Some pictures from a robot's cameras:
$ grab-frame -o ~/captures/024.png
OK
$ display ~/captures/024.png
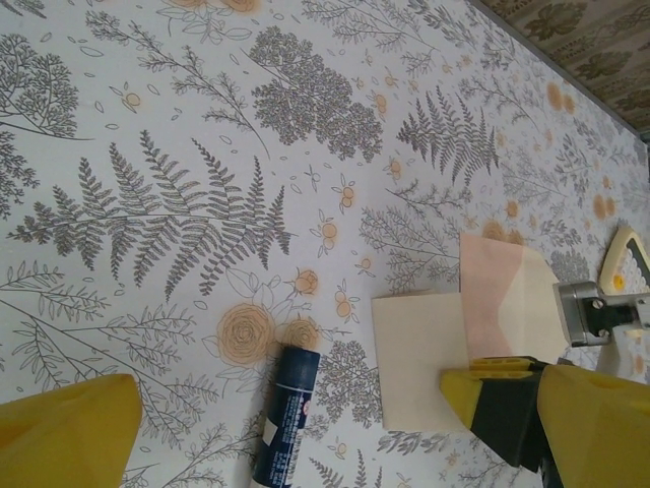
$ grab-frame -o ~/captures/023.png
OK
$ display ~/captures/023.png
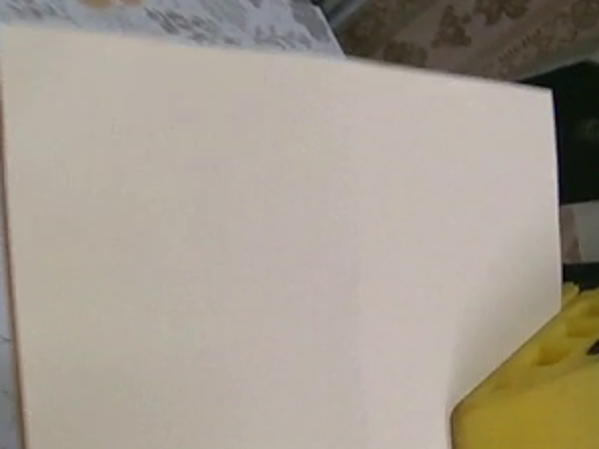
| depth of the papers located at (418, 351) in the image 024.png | 32 cm |
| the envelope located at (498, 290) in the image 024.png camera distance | 42 cm |
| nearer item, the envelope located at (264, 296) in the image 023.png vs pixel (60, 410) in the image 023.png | Pixel (60, 410) in the image 023.png |
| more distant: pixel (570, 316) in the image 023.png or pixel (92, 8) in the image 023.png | Pixel (92, 8) in the image 023.png |
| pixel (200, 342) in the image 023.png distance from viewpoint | 14 cm |
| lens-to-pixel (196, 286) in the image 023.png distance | 14 cm |
